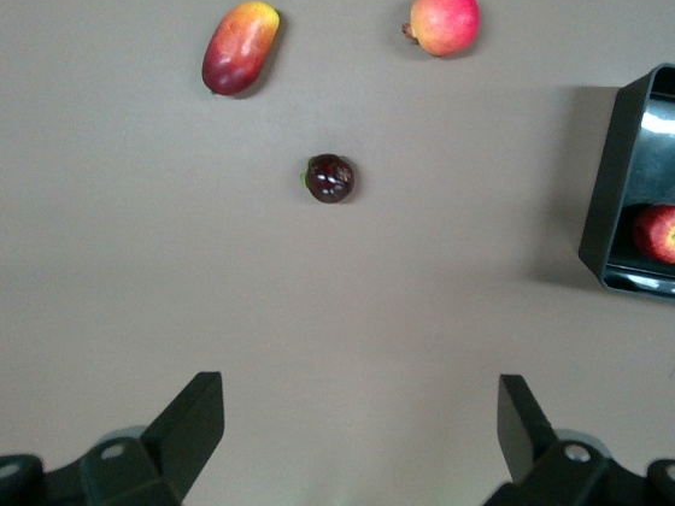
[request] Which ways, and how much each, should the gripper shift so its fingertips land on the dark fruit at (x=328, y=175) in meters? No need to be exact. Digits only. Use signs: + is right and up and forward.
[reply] -0.06, 0.08, 0.40
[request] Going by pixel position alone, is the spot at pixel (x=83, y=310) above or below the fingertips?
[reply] above
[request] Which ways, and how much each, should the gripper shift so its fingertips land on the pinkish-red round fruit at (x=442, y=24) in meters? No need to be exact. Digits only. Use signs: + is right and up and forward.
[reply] 0.07, 0.24, 0.36
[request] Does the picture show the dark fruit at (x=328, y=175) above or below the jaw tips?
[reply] above
